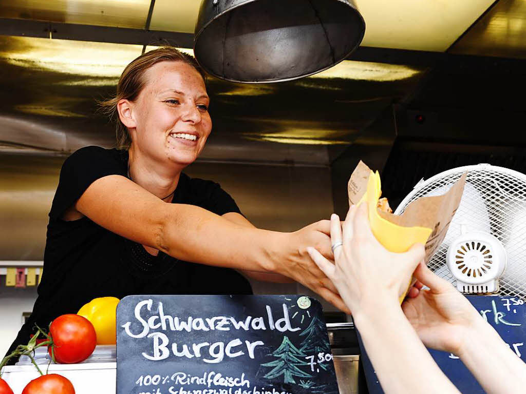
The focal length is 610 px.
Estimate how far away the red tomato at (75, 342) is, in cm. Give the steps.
Edge pixels: (72, 313), (72, 363)
True size ≈ 8.8 cm
Size in the image = 363 − 313 = 50 px
Depth = focal length × true size ÷ size in the image = 610 × 8.8 ÷ 50 = 107.4 cm
